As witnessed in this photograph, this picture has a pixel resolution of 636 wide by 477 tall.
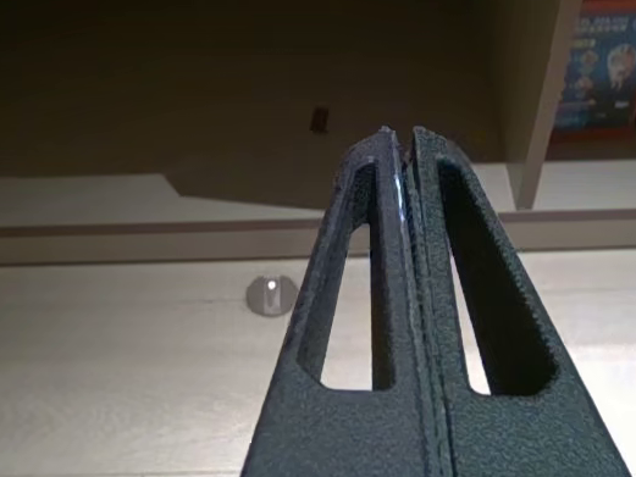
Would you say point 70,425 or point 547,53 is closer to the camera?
point 547,53

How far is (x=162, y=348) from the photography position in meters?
0.861

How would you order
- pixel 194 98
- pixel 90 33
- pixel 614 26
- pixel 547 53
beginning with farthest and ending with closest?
pixel 90 33, pixel 194 98, pixel 614 26, pixel 547 53

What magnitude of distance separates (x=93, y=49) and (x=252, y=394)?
1.736 ft

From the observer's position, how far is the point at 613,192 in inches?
34.10

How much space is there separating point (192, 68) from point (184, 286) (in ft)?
0.972

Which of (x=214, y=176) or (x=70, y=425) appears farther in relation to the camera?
(x=214, y=176)

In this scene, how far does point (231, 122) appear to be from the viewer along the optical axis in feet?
3.146

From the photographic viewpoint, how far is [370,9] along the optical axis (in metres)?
1.080

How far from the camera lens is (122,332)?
0.876 metres

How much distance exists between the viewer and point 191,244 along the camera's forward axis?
2.936ft

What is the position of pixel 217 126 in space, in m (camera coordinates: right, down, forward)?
(-0.118, -0.137, 0.954)

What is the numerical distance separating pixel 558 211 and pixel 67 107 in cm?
60.1

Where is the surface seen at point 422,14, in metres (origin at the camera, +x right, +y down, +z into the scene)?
(0.145, -0.307, 1.067)

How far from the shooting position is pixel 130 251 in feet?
2.974

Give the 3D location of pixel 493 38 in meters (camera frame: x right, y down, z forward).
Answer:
(0.213, -0.241, 0.938)

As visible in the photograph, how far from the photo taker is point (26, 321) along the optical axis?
34.96 inches

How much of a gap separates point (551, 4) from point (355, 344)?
388 mm

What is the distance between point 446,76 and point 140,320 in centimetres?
47.2

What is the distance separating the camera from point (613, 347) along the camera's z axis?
2.747 feet

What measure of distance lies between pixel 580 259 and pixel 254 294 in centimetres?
37.2

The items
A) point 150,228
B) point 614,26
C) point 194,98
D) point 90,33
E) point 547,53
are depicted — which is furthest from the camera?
point 90,33

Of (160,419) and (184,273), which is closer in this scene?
(160,419)
